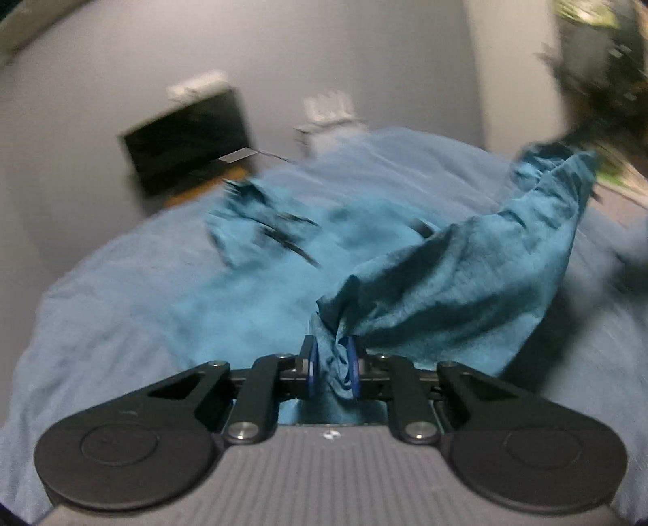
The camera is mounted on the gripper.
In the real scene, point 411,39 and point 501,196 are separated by 181 cm, point to point.
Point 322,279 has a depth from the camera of 52 cm.
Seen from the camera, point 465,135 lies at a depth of 218 cm.
